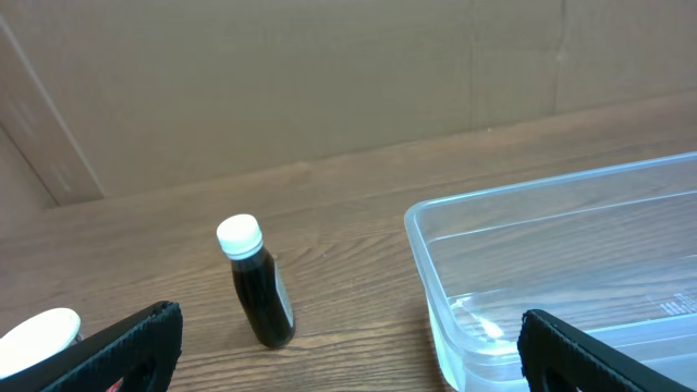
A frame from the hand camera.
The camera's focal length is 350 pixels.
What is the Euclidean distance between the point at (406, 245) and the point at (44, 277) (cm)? 45.9 centimeters
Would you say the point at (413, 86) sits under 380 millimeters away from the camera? no
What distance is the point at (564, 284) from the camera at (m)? 0.297 meters
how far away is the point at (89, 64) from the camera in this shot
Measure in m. 0.529 meters
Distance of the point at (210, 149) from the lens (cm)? 60.4 centimeters
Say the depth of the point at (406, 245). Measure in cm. 37.7 centimeters
